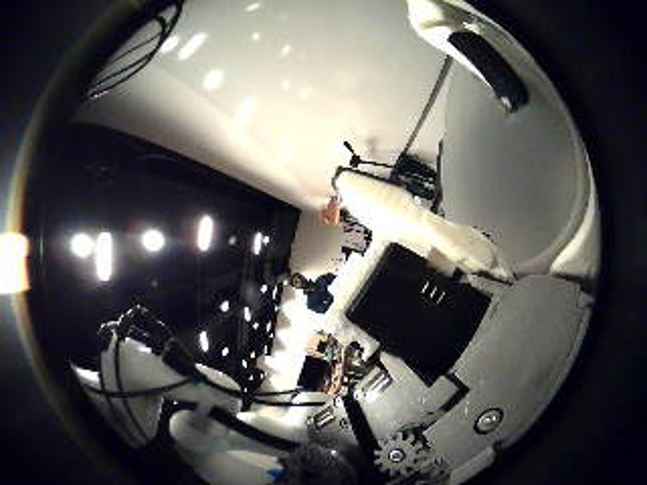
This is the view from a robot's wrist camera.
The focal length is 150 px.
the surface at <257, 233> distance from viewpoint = 4493 mm
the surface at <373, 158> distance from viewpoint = 1155 mm
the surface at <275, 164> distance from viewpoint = 1779 mm
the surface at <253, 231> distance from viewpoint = 4325 mm
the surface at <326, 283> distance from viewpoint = 1968 mm
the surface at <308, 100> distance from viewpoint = 651 mm
